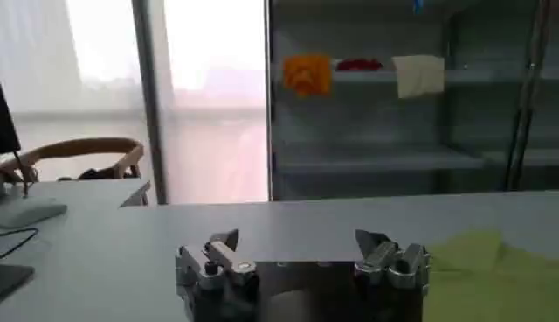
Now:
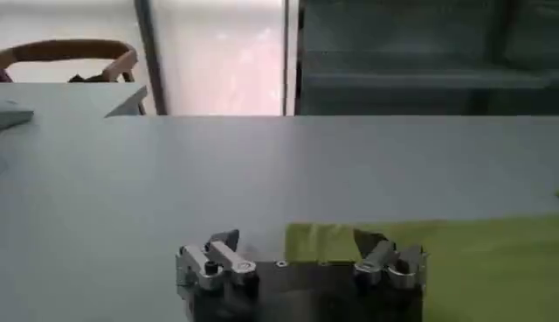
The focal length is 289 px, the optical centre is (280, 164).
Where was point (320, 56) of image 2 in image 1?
[298, 147]
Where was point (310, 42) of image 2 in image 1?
[289, 135]
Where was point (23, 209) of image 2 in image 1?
[63, 273]
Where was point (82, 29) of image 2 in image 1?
[100, 130]
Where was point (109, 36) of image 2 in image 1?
[121, 134]
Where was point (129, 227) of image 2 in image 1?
[133, 282]
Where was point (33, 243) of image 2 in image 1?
[72, 293]
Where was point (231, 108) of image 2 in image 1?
[223, 192]
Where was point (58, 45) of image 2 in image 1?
[78, 144]
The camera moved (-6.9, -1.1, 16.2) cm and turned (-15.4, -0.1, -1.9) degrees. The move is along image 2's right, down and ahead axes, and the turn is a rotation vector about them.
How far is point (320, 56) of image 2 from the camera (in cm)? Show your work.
Same point in image 1: (298, 147)
Lens distortion: small
Corrected for the turn = (298, 147) rotated by (15.4, 0.1, 1.9) degrees = (301, 66)
Parallax in x = 301 − 320 = -19 px
Pixels from centre = 301 − 280 = 21 px
Depth = (focal length × move right − pixels from centre × move ahead) / parallax = (289 × (-6.9) − 21 × 16.2) / (-19) = (-1994.1 − 340.2) / (-19) = -2334.3 / (-19) = 122.9 cm
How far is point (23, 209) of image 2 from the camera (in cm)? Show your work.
Same point in image 1: (63, 273)
Lens distortion: small
Corrected for the turn = (63, 273) rotated by (15.4, 0.1, 1.9) degrees = (74, 184)
Parallax in x = 74 − 23 = 51 px
Pixels from centre = 74 − 280 = -206 px
Depth = (focal length × move right − pixels from centre × move ahead) / parallax = (289 × (-6.9) − (-206) × 16.2) / 51 = (-1994.1 − (-3337.2)) / 51 = 1343.1 / 51 = 26.3 cm
